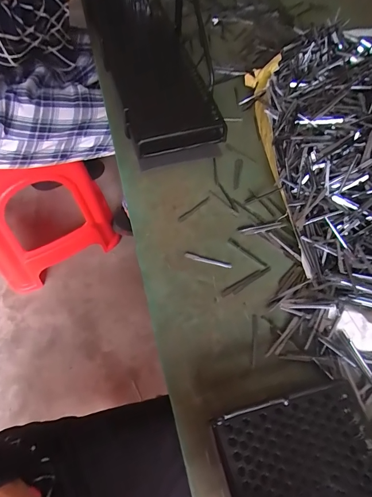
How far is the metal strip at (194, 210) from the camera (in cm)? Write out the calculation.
Endpoints: (177, 220), (209, 198)
Real span ≈ 6.4 cm
Span in pixels = √((209 − 177)² + (220 − 198)²) = 39 px
Focal length ≈ 350 px
Depth = focal length × real span / span in pixels = 350 × 6.4 / 39 = 57.4 cm
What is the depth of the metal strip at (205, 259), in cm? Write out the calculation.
Endpoints: (184, 254), (231, 267)
Real span ≈ 7.1 cm
Span in pixels = √((231 − 184)² + (267 − 254)²) = 49 px
Depth = focal length × real span / span in pixels = 350 × 7.1 / 49 = 50.7 cm
